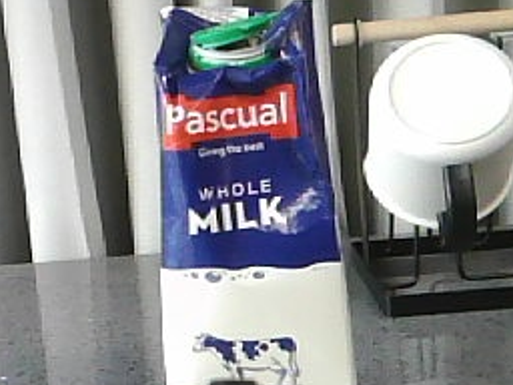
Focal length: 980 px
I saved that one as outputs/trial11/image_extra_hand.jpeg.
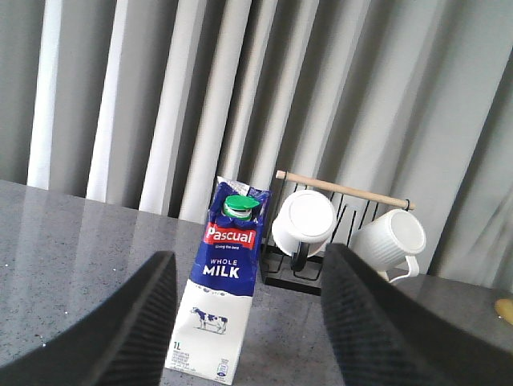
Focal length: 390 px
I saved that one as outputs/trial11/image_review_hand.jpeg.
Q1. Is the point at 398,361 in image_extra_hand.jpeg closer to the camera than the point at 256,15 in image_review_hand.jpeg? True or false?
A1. true

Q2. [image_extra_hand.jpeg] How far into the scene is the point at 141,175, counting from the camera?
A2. about 791 mm

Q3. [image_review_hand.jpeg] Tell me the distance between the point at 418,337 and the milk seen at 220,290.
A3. about 336 mm

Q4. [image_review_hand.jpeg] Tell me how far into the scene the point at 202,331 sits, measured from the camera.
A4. about 406 mm

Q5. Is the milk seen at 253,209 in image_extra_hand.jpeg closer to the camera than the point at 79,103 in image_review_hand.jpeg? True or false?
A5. true

